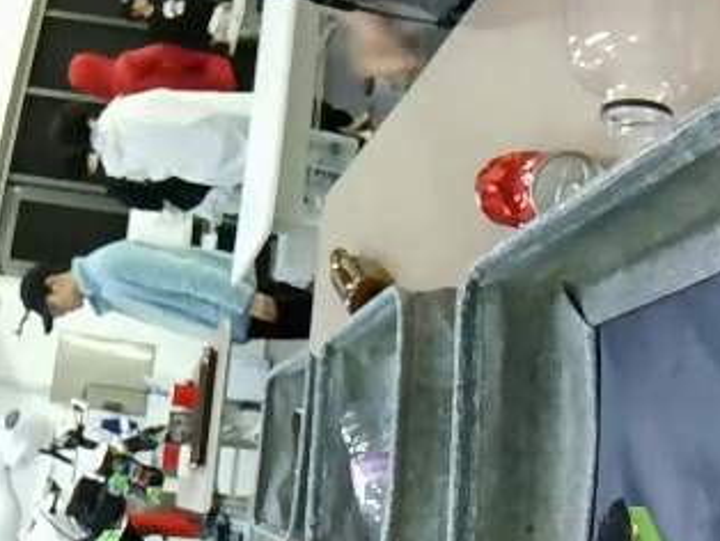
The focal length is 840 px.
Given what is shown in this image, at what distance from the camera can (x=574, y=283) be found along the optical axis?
0.508m

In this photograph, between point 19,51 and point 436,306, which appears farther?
point 19,51

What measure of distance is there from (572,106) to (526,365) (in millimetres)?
186

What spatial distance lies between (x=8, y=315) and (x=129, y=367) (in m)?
0.970

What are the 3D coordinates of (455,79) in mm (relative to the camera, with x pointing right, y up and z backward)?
(98, 189, -819)

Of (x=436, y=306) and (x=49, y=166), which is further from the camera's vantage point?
(x=49, y=166)

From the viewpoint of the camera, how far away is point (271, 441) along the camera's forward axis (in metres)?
1.132

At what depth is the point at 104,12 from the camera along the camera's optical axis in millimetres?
5579

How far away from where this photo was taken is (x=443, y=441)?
0.585 m

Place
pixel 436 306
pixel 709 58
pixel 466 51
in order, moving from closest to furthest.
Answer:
pixel 709 58 < pixel 436 306 < pixel 466 51

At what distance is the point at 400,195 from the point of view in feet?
3.137

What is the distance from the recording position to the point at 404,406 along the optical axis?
22.96 inches

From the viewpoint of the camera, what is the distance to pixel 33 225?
558.0 cm

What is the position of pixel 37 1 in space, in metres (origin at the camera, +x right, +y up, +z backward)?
(-2.253, 1.971, -5.492)

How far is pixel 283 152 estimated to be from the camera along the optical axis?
216.0 centimetres

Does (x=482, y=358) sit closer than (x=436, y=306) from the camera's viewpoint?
Yes

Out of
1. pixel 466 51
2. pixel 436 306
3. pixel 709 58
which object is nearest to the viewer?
pixel 709 58

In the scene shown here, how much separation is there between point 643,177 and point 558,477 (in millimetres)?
235

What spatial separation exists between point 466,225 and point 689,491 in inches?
15.68

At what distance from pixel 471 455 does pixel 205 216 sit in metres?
4.315

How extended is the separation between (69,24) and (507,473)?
5810mm

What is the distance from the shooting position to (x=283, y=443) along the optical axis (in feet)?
3.676

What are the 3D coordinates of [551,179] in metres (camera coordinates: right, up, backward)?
(0.119, 0.055, -0.507)
